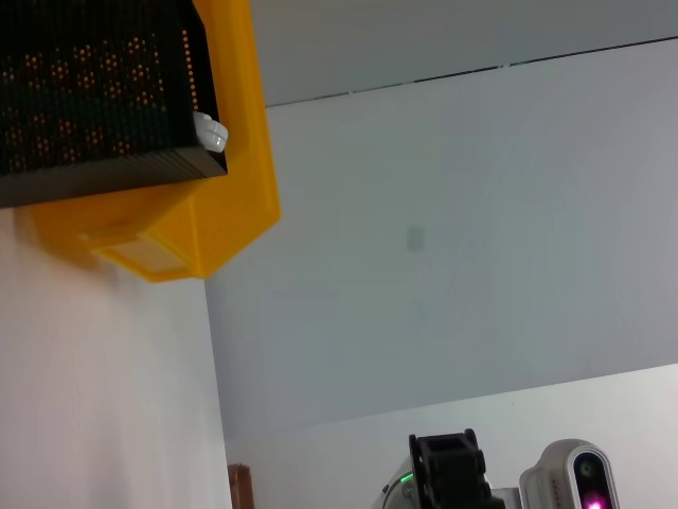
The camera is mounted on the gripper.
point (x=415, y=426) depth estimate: 2.587 meters
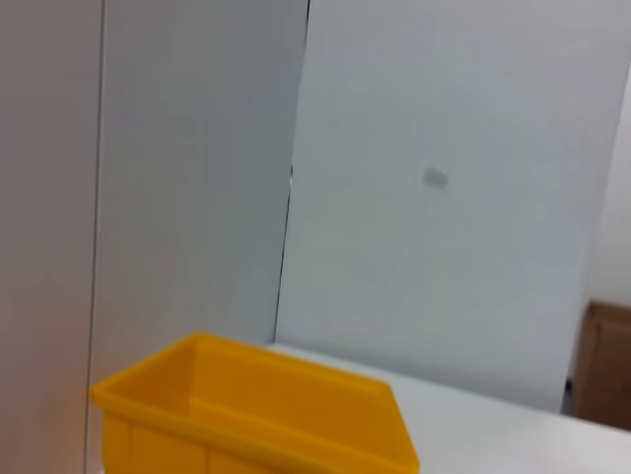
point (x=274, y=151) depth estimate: 0.781 meters
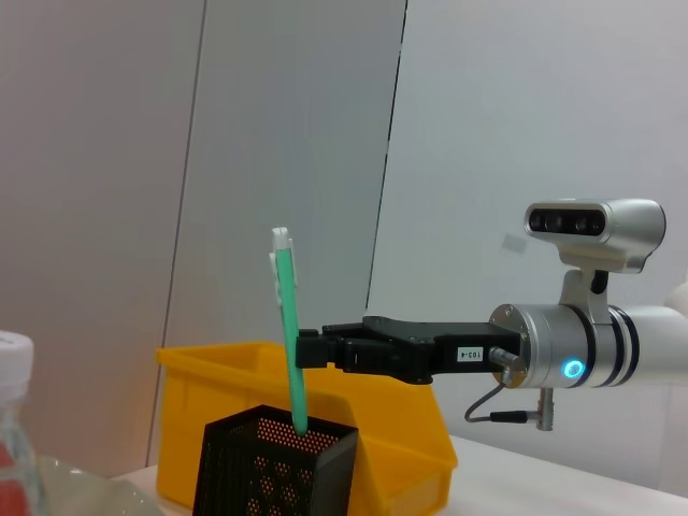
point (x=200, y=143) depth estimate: 0.615 meters
